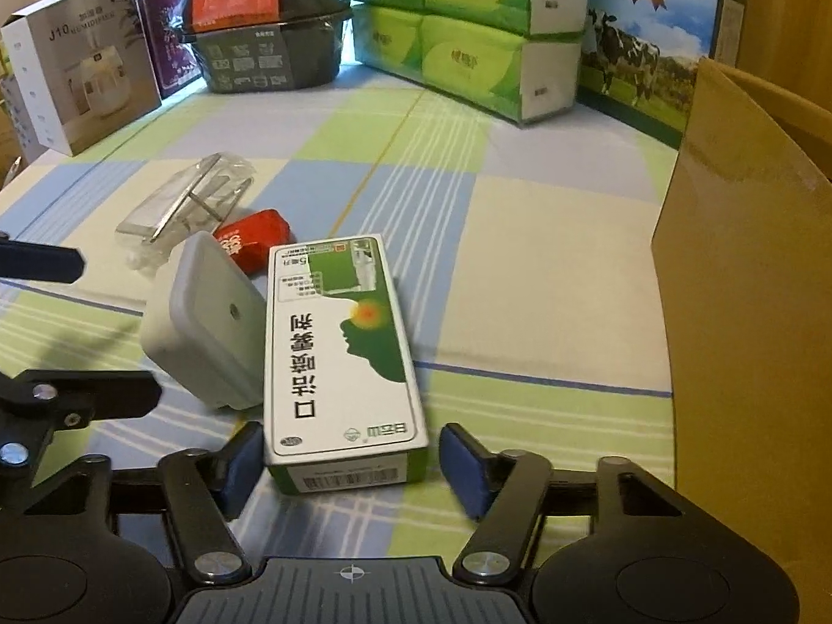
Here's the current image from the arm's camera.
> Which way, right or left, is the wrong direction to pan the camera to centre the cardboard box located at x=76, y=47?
right
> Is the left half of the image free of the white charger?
no
